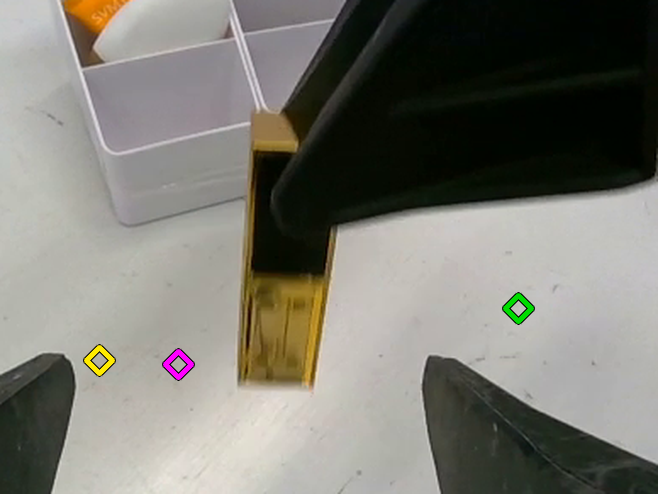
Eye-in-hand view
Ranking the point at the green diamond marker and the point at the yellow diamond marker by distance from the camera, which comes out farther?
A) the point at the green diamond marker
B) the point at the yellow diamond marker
A

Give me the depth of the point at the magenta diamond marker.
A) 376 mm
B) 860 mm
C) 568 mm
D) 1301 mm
A

